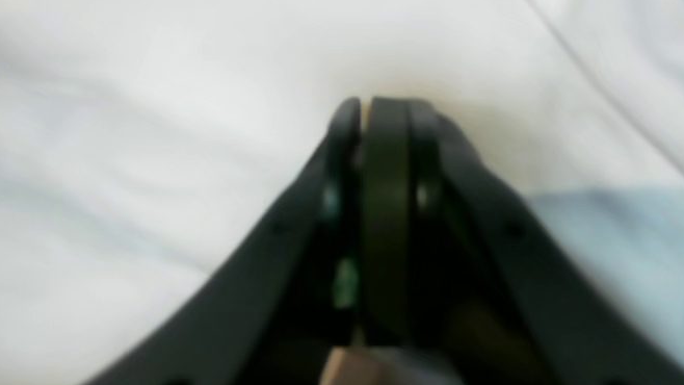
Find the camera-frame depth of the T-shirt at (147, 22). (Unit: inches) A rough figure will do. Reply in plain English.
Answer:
The T-shirt at (147, 22) sits 5 in from the camera.
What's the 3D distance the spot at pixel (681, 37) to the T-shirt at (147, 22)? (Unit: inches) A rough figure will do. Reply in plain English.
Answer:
The distance of the spot at pixel (681, 37) from the T-shirt at (147, 22) is about 5 in.
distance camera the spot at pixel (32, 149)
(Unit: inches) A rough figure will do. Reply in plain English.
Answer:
The distance from the camera to the spot at pixel (32, 149) is 6 in.
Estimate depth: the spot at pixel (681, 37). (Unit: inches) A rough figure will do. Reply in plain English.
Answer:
The z-distance from the camera to the spot at pixel (681, 37) is 4 in.
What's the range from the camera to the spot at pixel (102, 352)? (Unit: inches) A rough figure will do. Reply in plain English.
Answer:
From the lens, the spot at pixel (102, 352) is about 6 in away.
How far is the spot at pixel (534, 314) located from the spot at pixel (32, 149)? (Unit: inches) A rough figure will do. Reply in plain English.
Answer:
As the crow flies, the spot at pixel (534, 314) to the spot at pixel (32, 149) is 5 in.
